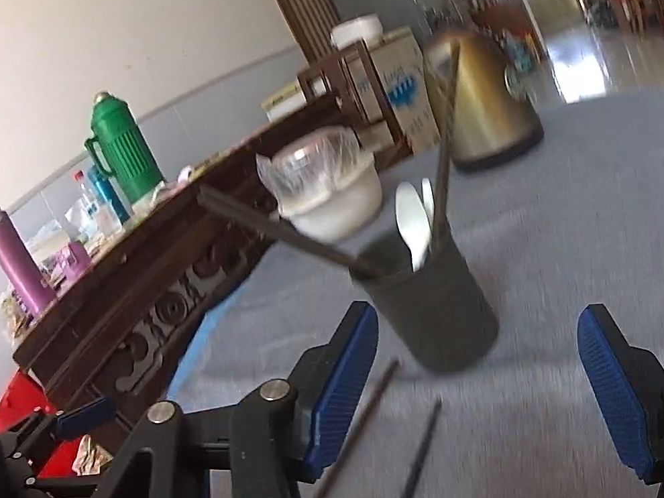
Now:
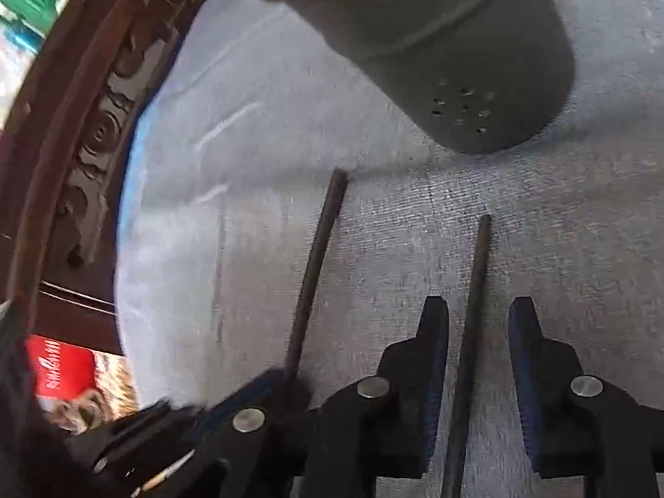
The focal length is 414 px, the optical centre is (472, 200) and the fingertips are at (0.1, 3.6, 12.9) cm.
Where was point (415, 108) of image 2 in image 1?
[413, 347]
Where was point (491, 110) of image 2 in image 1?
[447, 351]
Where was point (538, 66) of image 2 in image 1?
[473, 330]
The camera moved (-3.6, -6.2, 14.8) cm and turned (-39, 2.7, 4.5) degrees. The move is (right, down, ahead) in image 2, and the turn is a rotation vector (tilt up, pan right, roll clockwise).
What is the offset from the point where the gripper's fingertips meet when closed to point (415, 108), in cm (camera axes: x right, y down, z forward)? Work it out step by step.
Match in image 1: (413, 347)
Lens distortion: too large to triangulate
Estimated depth ≈ 14.2 cm
Right of the camera = (x - centre x) * depth / focal length = (415 - 472) * 14.2 / 414 = -2.0 cm
Down from the camera = (y - centre y) * depth / focal length = (108 - 200) * 14.2 / 414 = -3.2 cm
From the fingertips = (right, down, depth) - fingertips = (-2.0, -3.2, 14.2) - (0.1, 3.6, 12.9) = (-2.1, -6.8, 1.3) cm
Between the fingers? no
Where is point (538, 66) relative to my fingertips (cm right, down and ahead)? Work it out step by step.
Match in image 1: (473, 330)
Lens distortion: small
Without the rotation = (473, 330) rotated by (39, -2.7, -4.5) degrees = (451, 37)
Parallax in x = 451 - 538 = -87 px
Pixels from centre = 451 - 472 = -21 px
Depth = (focal length * move right - pixels from centre * move ahead) / parallax = (414 * (-3.6) - (-21) * 14.8) / (-87) = (-1490.4 - (-310.8)) / (-87) = -1179.6 / (-87) = 13.6 cm
Right of the camera ≈ 2.2 cm
Down from the camera ≈ -4.6 cm
From the fingertips = (right, down, depth) - fingertips = (2.2, -4.6, 13.6) - (0.1, 3.6, 12.9) = (2.1, -8.2, 0.7) cm
Between the fingers? no
